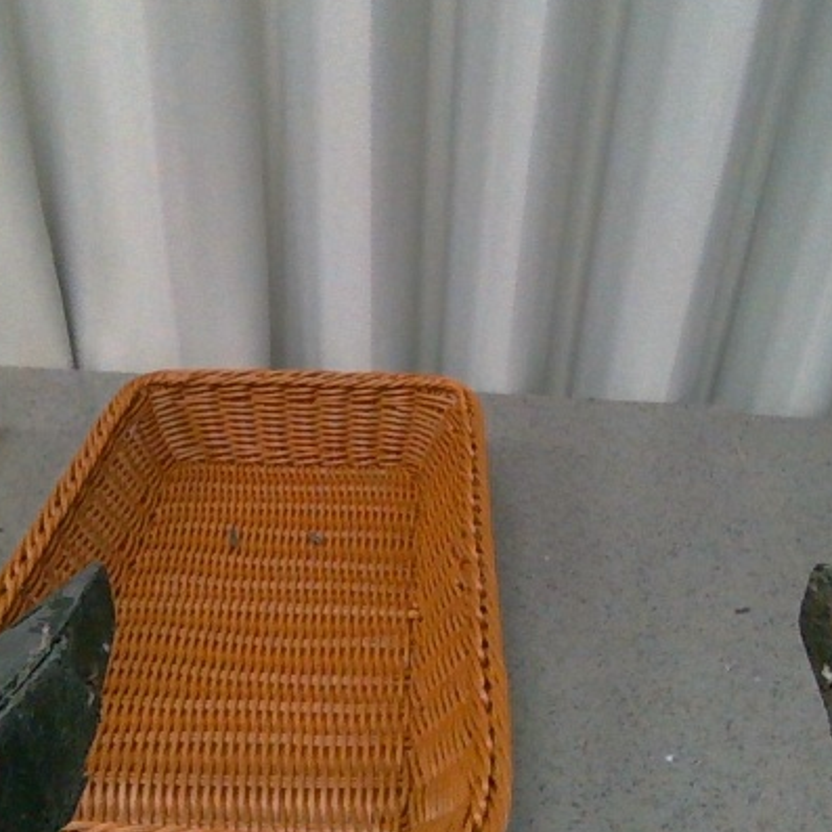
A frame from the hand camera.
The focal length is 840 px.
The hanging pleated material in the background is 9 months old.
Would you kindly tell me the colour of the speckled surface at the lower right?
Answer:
The speckled surface is grey.
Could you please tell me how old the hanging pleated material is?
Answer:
The hanging pleated material is 9 months old.
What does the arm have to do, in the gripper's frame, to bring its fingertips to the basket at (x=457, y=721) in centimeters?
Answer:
2.9 cm to the right, 23.4 cm down, 16.8 cm forward.
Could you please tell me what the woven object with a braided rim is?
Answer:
A wicker basket
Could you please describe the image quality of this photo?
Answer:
The photo looks somewhat grainy and a little soft.
